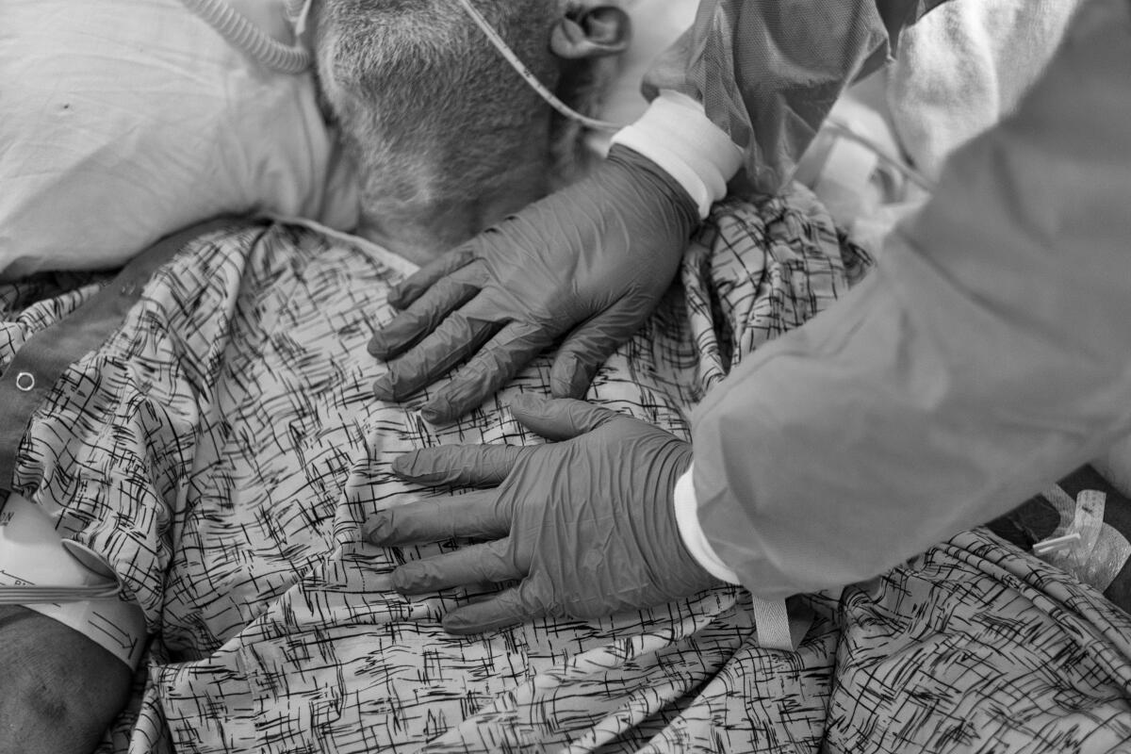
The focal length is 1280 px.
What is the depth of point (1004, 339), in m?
0.542
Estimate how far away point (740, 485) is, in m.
0.612
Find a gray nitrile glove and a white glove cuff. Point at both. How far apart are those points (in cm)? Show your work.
Gray nitrile glove: at (552, 517), depth ≈ 69.6 cm
White glove cuff: at (684, 146), depth ≈ 83.5 cm
Difference in the image plane ≈ 24.3 cm
Depth difference = 83.5 - 69.6 = 13.9 cm
Distance = √(difference in the image plane² + depth difference²) = √(24.3² + 13.9²) = 28.0 cm
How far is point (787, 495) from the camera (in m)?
0.600
